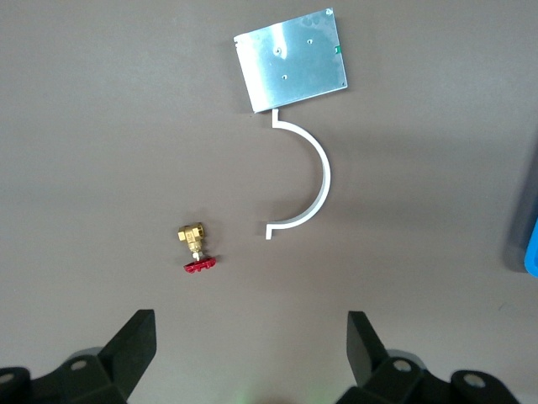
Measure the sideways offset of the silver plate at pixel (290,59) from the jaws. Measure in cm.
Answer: Right by 3.4 centimetres
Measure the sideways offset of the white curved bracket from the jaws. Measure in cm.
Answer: Right by 5.3 centimetres
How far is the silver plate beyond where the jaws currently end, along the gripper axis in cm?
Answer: 27.8 centimetres
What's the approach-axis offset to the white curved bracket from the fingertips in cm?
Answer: 34.3 centimetres
